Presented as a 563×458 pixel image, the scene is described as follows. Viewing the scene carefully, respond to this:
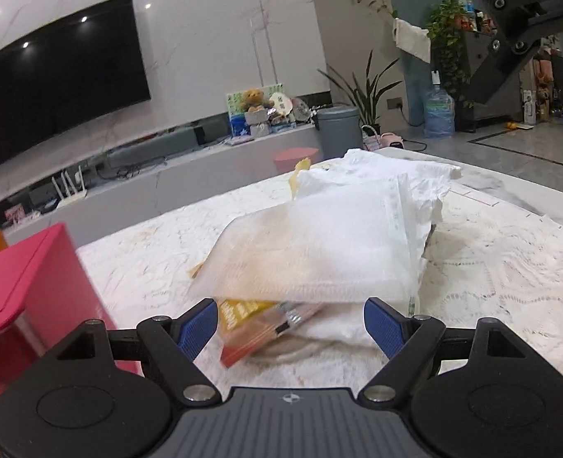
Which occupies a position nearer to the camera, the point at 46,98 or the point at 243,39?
the point at 46,98

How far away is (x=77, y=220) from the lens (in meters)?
1.375

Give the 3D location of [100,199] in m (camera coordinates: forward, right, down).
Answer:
(1.398, -0.940, -0.156)

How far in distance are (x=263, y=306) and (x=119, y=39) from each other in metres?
1.747

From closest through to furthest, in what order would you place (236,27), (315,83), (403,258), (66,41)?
(403,258) < (66,41) < (236,27) < (315,83)

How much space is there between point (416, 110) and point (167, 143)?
195.1 cm

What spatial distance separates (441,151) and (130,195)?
1954mm

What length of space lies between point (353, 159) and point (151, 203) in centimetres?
144.7

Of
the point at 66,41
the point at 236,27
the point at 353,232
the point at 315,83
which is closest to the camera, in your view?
the point at 353,232

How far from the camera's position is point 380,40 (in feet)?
6.371

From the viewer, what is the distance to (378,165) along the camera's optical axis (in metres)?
0.261

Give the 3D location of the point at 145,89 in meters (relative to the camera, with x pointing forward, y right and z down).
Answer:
(1.430, -0.735, -0.752)

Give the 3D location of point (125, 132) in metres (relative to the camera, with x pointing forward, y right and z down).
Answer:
(1.559, -0.900, -0.552)

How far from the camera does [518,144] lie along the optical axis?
1800 millimetres

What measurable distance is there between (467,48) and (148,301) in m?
2.808

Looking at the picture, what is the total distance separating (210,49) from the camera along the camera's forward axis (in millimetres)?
1574

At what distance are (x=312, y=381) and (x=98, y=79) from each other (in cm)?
175.7

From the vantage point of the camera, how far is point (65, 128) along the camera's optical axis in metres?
1.313

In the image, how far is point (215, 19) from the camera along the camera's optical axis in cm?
150.7

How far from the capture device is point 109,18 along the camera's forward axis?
118.5 centimetres

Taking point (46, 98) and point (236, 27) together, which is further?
point (236, 27)

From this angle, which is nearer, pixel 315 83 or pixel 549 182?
pixel 549 182

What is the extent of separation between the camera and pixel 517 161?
1463 mm
